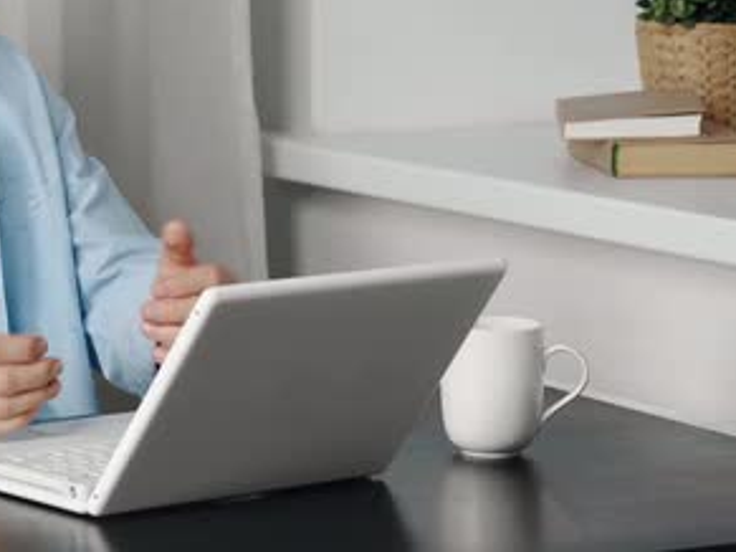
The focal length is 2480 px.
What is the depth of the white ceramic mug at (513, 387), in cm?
214.1
